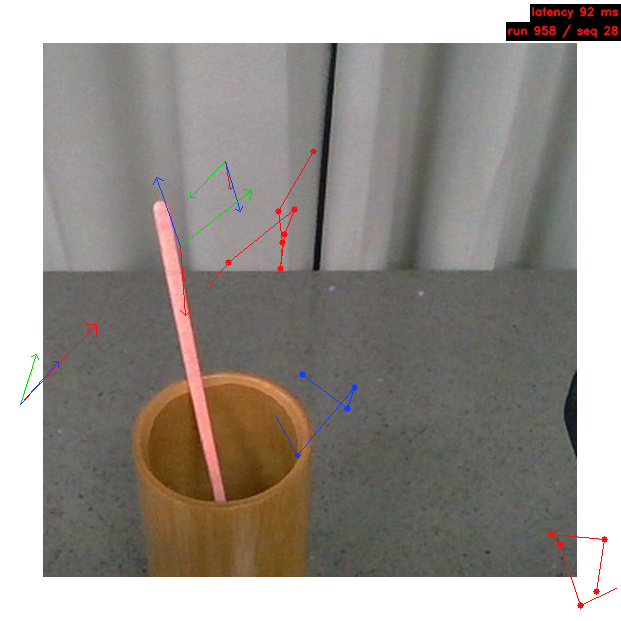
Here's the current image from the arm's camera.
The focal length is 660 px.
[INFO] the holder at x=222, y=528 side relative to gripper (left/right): left
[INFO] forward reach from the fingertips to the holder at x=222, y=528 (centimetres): 9.4
